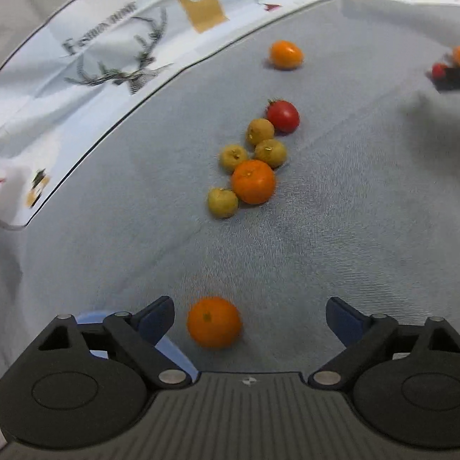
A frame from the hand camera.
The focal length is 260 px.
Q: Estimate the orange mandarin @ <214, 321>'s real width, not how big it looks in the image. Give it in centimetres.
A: 3.8 centimetres
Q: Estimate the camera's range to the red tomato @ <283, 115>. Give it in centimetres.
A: 22.5 centimetres
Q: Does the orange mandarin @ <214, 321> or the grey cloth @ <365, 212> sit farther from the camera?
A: the grey cloth
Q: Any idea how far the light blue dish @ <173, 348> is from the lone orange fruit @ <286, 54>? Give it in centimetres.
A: 31.9 centimetres
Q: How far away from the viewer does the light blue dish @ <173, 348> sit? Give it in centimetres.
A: 16.6 centimetres
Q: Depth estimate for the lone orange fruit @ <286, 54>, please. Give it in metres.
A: 0.254 metres
